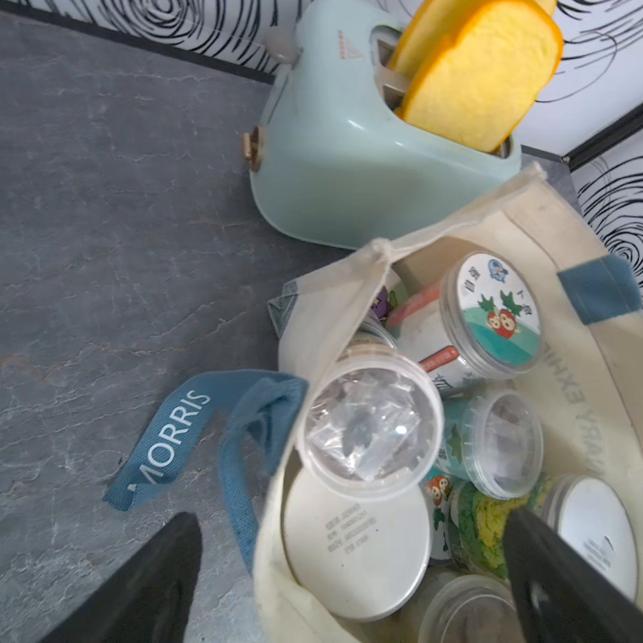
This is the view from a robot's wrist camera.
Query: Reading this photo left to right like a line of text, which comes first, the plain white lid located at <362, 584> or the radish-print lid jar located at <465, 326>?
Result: the plain white lid
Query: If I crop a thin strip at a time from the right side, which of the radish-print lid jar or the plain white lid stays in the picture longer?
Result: the plain white lid
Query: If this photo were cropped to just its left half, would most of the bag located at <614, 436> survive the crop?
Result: no
